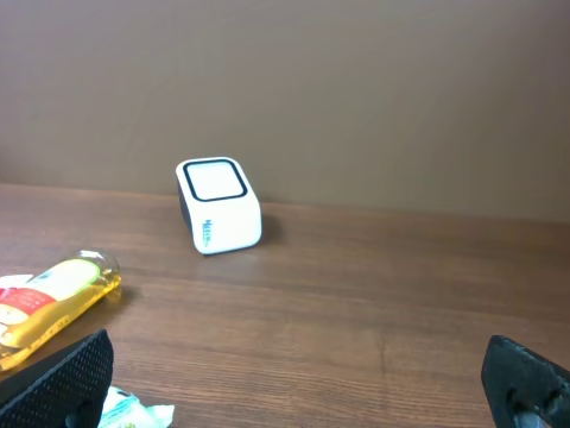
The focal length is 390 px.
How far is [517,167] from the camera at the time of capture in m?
0.568

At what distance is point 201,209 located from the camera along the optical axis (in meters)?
0.466

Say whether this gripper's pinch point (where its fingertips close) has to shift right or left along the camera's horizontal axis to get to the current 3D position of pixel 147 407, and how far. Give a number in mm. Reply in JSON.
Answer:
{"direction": "left", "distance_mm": 102}

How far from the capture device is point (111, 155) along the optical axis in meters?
0.633

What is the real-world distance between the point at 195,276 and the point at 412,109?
1.239 ft

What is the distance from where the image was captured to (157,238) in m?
0.519

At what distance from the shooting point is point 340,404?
0.297m

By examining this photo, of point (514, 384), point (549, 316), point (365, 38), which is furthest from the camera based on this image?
point (365, 38)

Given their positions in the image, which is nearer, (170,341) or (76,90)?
(170,341)

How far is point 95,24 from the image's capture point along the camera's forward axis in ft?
1.789

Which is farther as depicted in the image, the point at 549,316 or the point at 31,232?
the point at 31,232

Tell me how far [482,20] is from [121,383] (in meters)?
0.579

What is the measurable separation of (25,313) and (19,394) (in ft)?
1.009

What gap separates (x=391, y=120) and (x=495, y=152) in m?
0.166

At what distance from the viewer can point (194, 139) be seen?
60.6 centimetres

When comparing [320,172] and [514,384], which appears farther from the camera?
[320,172]

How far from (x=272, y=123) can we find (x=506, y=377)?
1.744 ft

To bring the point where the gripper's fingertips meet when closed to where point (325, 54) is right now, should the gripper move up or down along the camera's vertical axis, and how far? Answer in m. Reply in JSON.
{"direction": "up", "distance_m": 0.256}

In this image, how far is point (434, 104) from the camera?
54.3cm

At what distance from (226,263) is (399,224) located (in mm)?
270

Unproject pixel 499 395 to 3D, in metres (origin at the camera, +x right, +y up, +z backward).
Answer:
(0.049, -0.041, -0.086)

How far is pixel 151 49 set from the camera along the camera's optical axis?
1.811 feet

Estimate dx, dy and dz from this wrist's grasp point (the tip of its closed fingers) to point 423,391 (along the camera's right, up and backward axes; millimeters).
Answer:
(110, -110, -214)

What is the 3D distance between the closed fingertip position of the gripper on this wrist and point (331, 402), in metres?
0.235

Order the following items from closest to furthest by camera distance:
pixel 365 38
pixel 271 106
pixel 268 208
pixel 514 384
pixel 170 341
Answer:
pixel 514 384
pixel 170 341
pixel 365 38
pixel 271 106
pixel 268 208

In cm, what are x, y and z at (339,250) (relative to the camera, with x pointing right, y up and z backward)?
(7.1, -4.7, -50.3)

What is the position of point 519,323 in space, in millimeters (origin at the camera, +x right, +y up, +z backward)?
(240, -112, -384)
